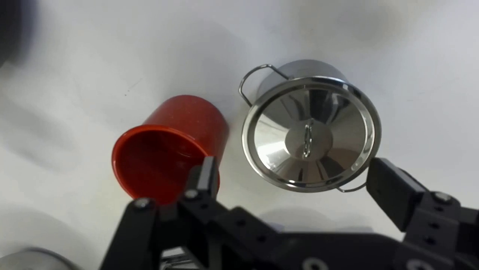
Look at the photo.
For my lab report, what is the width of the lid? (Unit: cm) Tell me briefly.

The lid: about 9.9 cm.

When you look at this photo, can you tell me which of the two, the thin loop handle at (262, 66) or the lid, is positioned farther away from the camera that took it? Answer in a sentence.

The more distant is the thin loop handle.

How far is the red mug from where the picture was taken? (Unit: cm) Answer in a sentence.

The red mug sits about 20.6 cm away.

